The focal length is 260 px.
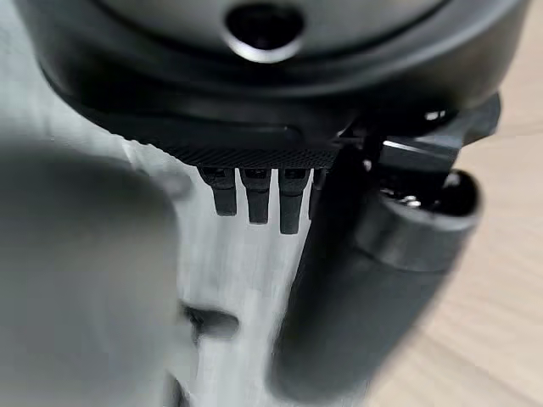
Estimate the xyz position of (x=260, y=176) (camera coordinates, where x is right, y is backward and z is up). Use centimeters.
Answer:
(-1.2, -12.7, 1.8)

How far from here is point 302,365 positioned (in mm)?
76

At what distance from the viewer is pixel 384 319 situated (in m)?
0.063

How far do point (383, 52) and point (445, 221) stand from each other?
0.113 ft

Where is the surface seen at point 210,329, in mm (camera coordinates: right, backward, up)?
(-165, -578, -261)

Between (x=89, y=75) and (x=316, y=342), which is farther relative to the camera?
(x=316, y=342)

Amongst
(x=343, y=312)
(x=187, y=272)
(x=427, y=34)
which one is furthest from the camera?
(x=187, y=272)

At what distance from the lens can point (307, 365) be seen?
0.248ft

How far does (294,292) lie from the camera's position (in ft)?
0.240

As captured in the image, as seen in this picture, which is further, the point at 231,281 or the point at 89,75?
the point at 231,281

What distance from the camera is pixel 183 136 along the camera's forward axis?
0.060m

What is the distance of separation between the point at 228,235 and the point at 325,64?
563mm

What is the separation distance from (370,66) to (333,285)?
0.046 m

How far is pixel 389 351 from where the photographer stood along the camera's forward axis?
6.9 centimetres

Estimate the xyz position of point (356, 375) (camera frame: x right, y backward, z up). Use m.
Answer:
(0.021, -0.075, -0.047)

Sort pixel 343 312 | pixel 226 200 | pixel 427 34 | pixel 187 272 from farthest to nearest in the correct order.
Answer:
pixel 187 272
pixel 226 200
pixel 343 312
pixel 427 34

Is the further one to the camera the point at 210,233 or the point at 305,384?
the point at 210,233

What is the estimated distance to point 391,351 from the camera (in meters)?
0.070

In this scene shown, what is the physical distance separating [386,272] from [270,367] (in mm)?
61

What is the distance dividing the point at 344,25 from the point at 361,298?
5.5 centimetres

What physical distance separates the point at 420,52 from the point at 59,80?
0.233 feet

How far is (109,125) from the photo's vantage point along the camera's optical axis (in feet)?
0.198

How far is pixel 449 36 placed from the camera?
0.133 ft
